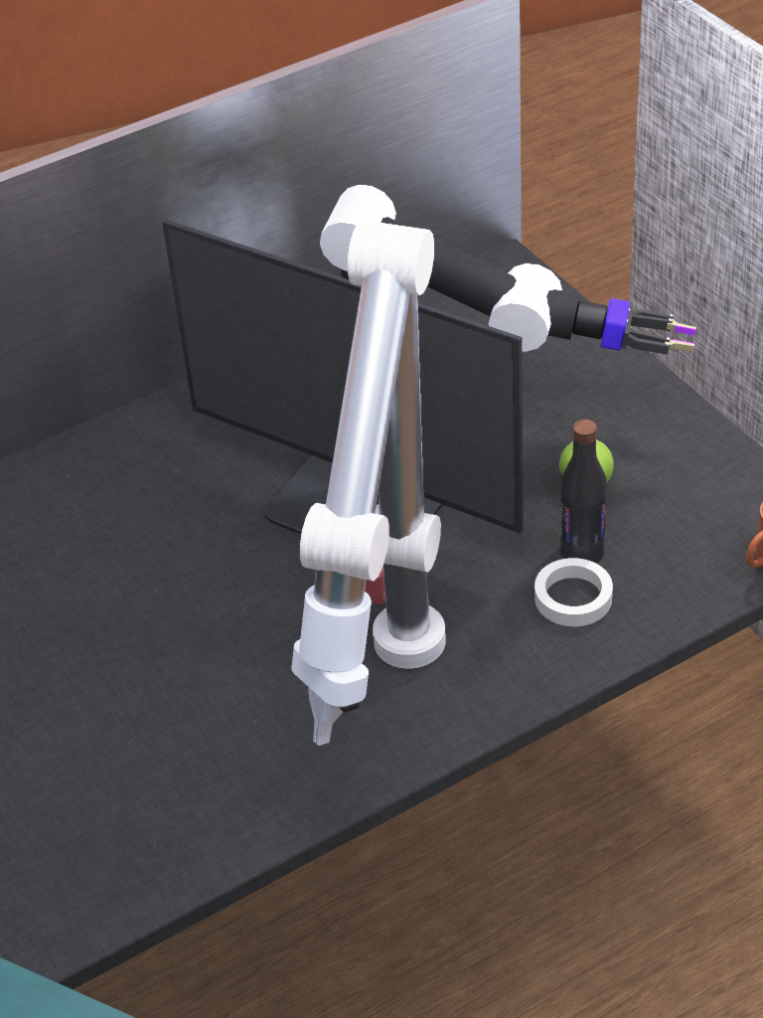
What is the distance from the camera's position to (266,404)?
273.1 cm

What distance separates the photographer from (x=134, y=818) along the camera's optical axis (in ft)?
7.886

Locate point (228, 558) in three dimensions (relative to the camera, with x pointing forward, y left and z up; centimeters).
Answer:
(272.1, 21.3, -6.9)

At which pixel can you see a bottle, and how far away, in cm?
[583, 498], 258.0 cm

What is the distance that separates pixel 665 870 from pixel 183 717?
1076 mm

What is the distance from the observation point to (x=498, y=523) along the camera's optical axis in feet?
8.615

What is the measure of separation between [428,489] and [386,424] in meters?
0.529

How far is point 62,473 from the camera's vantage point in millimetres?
2866

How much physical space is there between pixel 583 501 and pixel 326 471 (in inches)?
16.75

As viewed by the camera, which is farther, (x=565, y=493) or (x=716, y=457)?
(x=716, y=457)

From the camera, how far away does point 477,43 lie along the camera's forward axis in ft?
9.603

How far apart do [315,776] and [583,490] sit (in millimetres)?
521

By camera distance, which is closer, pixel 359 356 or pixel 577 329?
pixel 359 356

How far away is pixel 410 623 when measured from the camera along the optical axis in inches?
99.17

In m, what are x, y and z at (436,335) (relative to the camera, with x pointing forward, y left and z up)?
(2.455, -0.070, 0.219)

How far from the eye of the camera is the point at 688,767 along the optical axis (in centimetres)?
338.6

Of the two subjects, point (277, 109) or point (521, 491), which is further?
point (277, 109)

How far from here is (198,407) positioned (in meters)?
2.822
